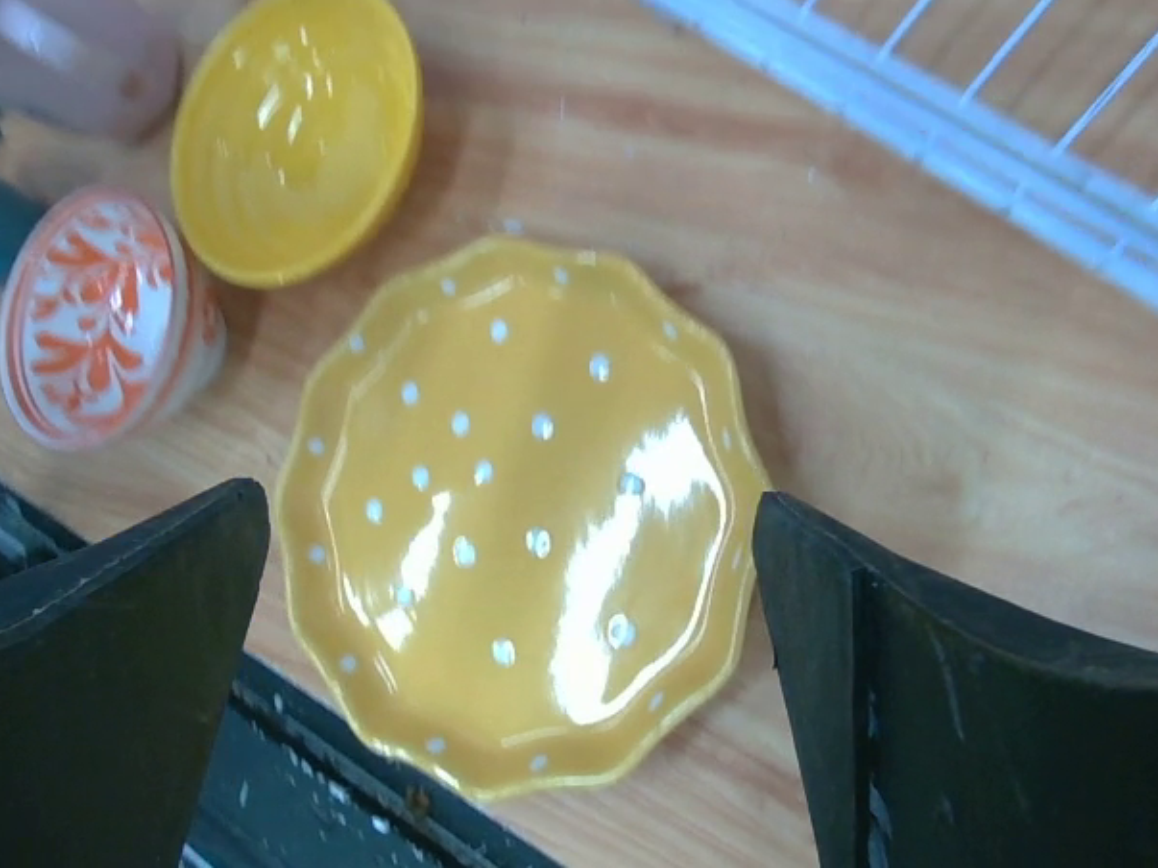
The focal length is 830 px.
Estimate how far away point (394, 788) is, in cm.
32.5
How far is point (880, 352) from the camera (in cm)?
26.5
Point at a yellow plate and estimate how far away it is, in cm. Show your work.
Location: (521, 488)
Edges: (474, 798), (561, 252)
Apparent span = √((561 - 474)² + (798 - 252)²) = 553 px
Actual span ≈ 19.2 cm
Distance from the camera = focal length × actual span / apparent span = 830 × 19.2 / 553 = 28.8 cm
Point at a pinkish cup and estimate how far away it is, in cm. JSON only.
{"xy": [0, 18], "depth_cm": 33.3}
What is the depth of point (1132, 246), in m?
0.238
